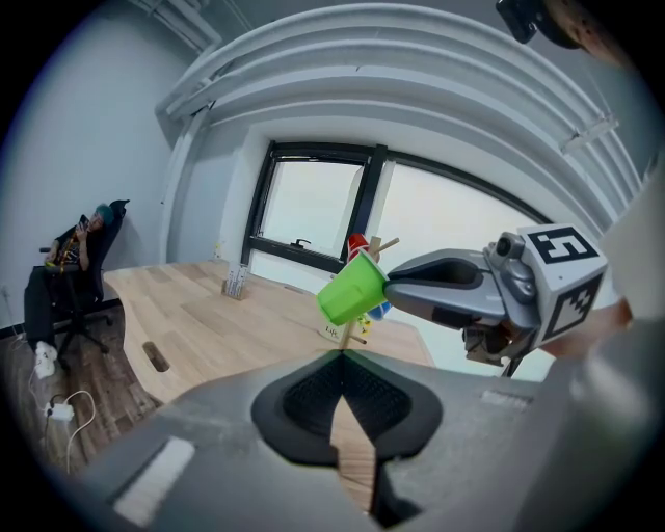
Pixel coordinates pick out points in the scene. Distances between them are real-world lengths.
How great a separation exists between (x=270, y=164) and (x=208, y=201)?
1.955 ft

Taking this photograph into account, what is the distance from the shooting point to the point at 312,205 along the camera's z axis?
3.774 ft

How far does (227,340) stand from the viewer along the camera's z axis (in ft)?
1.140

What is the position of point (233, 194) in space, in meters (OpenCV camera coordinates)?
(-0.755, -0.555, 0.975)

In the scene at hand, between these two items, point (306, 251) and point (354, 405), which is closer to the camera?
point (354, 405)

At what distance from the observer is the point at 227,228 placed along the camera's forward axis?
101.7 cm

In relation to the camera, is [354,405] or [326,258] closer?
[354,405]

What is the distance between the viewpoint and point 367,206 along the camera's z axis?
0.962 m

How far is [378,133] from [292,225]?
907 millimetres

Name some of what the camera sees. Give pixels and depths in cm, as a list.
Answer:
- tree (363,323): 48.8 cm
- green cup (352,291): 15.9 cm

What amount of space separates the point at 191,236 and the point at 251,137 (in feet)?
3.189

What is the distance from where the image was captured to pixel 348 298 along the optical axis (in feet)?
0.531

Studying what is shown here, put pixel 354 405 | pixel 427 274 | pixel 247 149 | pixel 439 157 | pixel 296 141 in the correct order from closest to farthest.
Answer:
pixel 354 405
pixel 427 274
pixel 439 157
pixel 247 149
pixel 296 141

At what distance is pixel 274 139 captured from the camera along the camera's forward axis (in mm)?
1067

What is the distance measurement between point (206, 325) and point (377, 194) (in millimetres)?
1143

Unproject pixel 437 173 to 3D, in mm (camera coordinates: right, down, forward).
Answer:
(716, -680, 881)

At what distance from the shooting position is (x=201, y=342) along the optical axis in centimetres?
30.1

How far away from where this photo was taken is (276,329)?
1.529 feet
